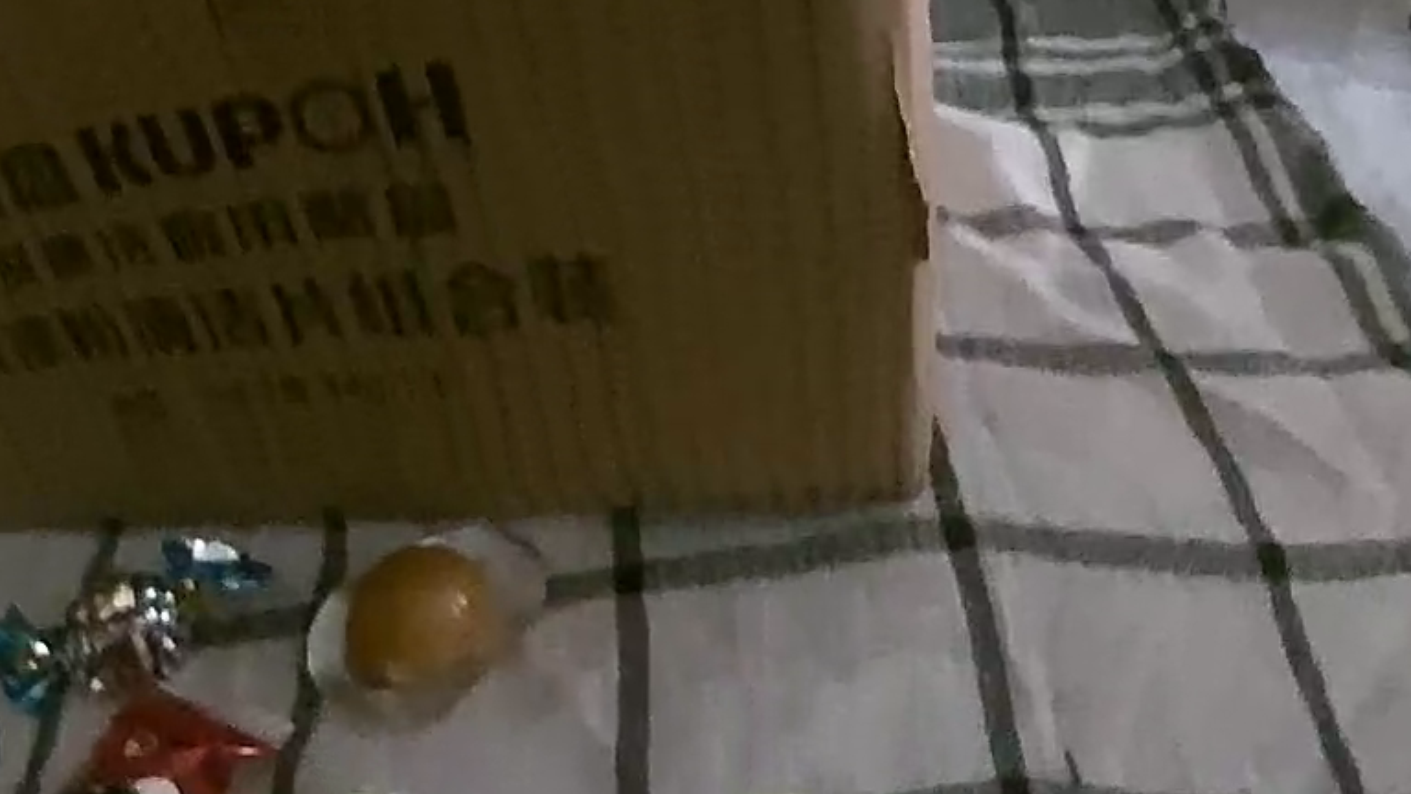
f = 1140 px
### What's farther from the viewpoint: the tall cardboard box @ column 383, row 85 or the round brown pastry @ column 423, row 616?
The round brown pastry

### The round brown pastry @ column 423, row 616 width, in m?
Roughly 0.03 metres

